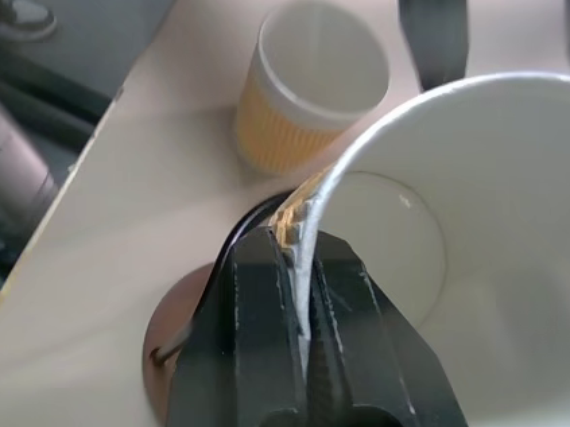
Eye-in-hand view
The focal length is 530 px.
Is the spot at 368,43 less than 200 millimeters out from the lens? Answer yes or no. No
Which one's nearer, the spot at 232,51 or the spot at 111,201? The closer one is the spot at 111,201.
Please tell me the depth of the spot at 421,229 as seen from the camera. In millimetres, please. Looks like 153 millimeters.
